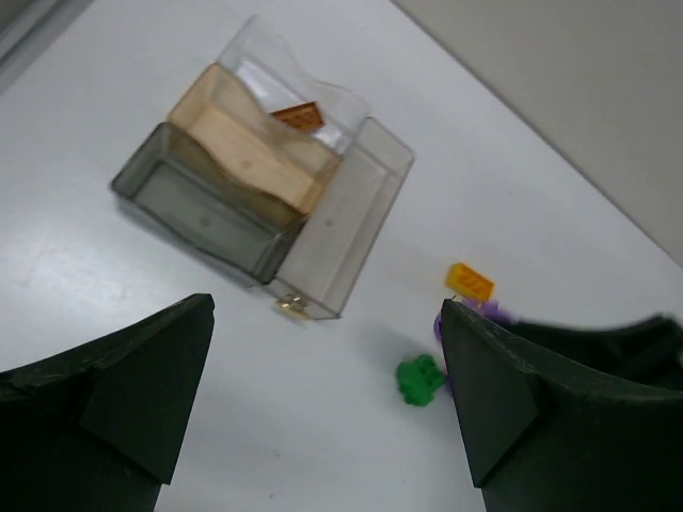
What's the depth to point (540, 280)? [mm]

663 mm

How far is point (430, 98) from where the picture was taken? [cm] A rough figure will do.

62 cm

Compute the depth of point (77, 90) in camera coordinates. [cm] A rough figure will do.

40 cm

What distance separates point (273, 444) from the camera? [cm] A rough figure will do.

43 cm

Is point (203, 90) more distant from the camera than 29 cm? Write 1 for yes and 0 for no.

1

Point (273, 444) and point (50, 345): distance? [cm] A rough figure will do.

23 cm

